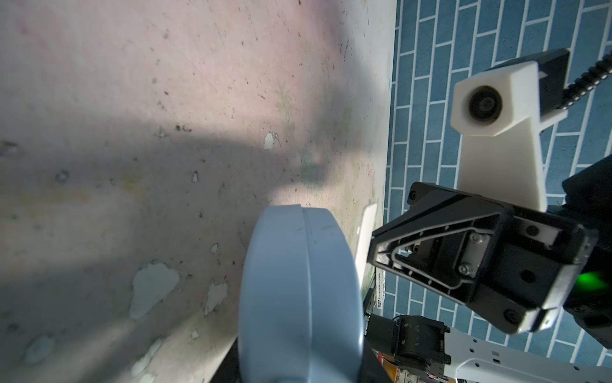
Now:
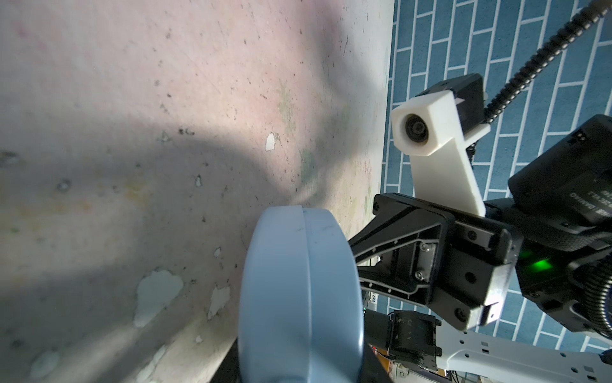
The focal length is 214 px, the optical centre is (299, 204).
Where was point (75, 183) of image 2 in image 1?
[73, 174]
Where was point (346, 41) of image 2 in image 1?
[346, 44]
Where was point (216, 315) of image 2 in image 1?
[213, 311]
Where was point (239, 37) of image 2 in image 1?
[237, 39]
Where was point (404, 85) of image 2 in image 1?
[407, 89]
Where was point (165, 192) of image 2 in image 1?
[162, 186]
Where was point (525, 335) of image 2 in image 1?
[539, 343]
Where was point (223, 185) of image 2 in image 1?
[221, 182]
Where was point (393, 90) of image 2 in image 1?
[397, 94]
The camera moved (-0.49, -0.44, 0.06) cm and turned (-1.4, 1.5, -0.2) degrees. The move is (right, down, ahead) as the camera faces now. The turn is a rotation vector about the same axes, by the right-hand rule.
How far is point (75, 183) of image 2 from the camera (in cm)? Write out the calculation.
Match in image 1: (73, 174)
Lens distortion: small
With the camera's turn undone = (73, 174) rotated by (1.4, -1.5, 0.2) degrees = (60, 167)
Disparity in y = 167 − 183 = -16 px
Pixels from centre = 167 − 204 = -37 px
Depth = (focal length × move down − pixels from centre × move ahead) / disparity = (214 × (-0.44) − (-37) × 0.06) / (-16) = (-94.16 − (-2.22)) / (-16) = -91.94 / (-16) = 5.7 cm
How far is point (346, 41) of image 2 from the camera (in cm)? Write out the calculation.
Match in image 1: (346, 44)
Lens distortion: small, but non-square pixels can throw off triangulation
Estimated depth ≈ 23.2 cm
